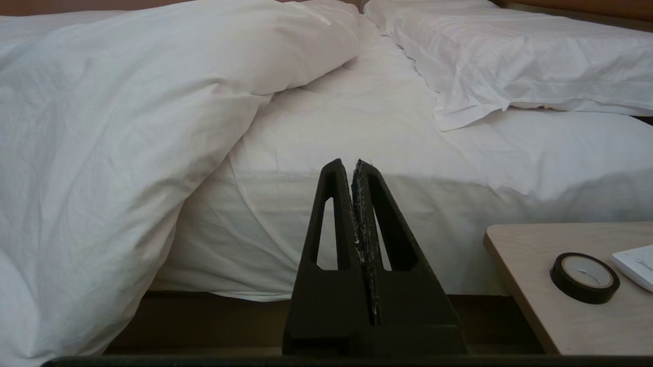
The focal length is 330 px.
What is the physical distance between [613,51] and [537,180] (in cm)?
26.7

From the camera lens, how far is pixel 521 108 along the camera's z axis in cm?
55.1

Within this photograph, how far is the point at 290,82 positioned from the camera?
55.3cm

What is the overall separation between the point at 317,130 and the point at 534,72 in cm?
35.0

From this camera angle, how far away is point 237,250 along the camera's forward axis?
505 mm

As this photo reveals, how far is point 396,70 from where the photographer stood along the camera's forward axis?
2.563ft

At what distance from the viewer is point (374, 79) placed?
723mm

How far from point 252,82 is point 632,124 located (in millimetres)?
591

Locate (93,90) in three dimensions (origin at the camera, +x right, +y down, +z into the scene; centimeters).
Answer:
(-31.4, -12.6, 44.1)

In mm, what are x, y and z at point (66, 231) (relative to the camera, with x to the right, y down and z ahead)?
(-304, 55, 384)

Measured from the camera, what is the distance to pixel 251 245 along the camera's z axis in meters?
0.499

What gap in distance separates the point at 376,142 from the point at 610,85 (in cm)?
40.0

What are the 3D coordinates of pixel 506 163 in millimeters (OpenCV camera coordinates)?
(251, -29, 461)

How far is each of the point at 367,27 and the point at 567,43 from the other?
90.7 centimetres

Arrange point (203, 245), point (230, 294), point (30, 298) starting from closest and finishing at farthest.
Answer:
1. point (30, 298)
2. point (203, 245)
3. point (230, 294)

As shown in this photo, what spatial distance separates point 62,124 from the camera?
1.417 feet

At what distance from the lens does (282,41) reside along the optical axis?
1.735 ft

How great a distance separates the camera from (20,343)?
1.200 ft

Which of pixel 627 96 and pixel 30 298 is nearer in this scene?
pixel 30 298

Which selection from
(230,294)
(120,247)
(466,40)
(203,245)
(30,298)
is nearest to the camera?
(120,247)

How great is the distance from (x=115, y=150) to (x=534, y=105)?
0.617 meters

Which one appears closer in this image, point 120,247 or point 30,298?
point 120,247

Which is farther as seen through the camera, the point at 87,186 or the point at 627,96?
the point at 627,96
